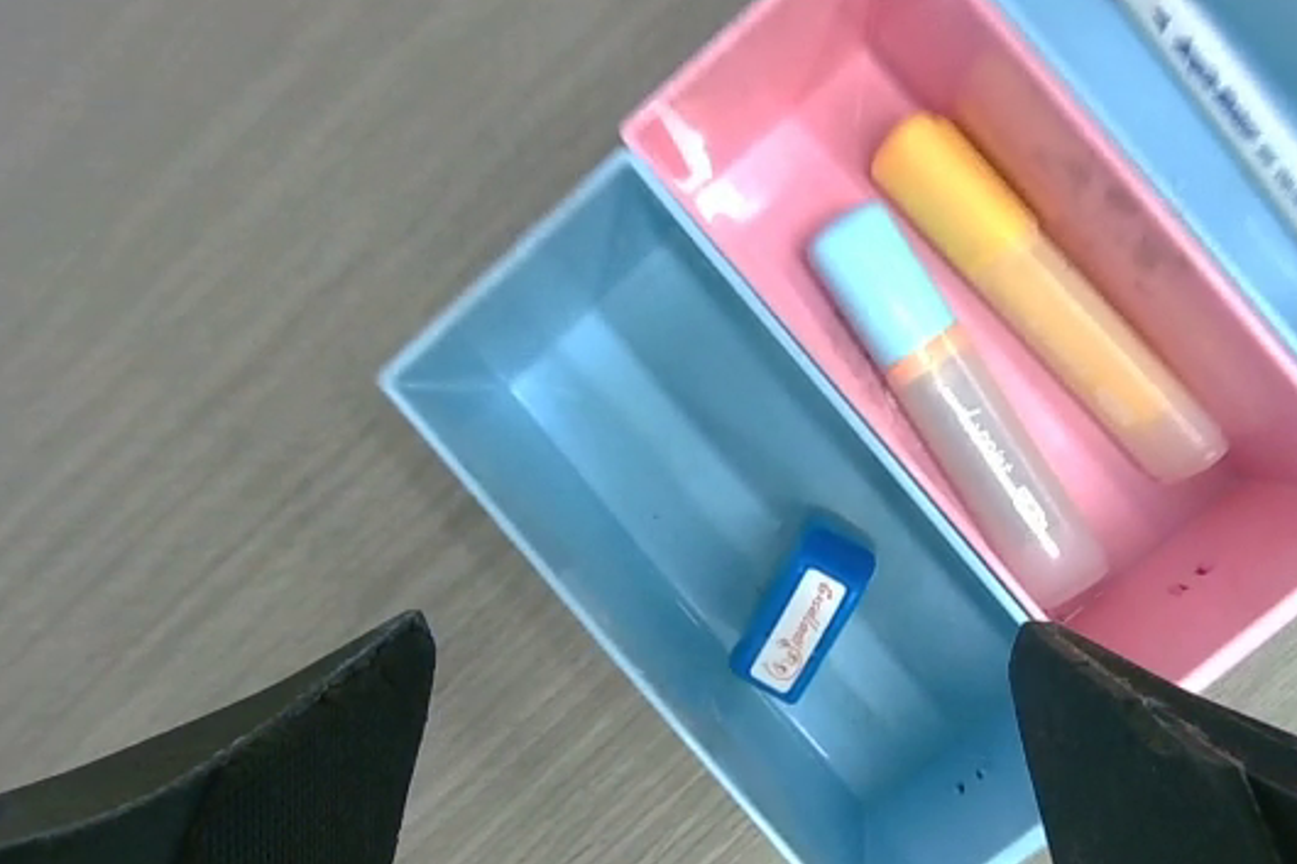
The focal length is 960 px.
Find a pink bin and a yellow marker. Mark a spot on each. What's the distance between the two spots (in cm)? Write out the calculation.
Pink bin: at (874, 33), depth ≈ 24.4 cm
Yellow marker: at (933, 175), depth ≈ 24.3 cm
Offset across the image ≈ 4.0 cm
Depth offset = 24.4 - 24.3 = 0.1 cm
Total distance = √(offset across the image² + depth offset²) = √(4.0² + 0.1²) = 4.0 cm
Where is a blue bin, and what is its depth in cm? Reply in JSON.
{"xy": [617, 400], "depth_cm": 27.2}
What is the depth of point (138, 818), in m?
0.075
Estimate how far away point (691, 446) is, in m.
0.272
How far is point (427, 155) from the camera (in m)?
0.273
